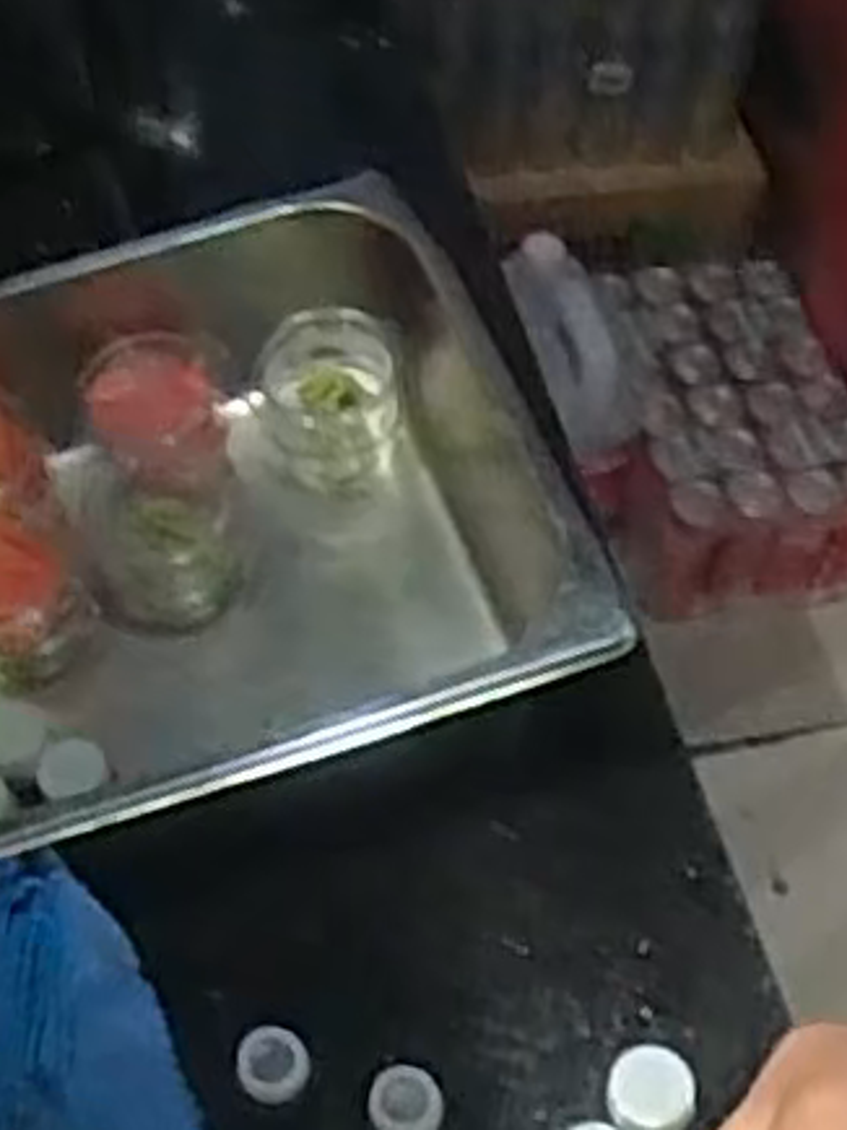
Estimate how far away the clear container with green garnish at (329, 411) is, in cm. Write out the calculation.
Edges: (329, 307), (329, 492)
Real size ≈ 8.0 cm
Size in the image = 492 - 307 = 185 px
Focal length ≈ 1690 px
Distance = focal length × real size / size in the image = 1690 × 8.0 / 185 = 73.1 cm
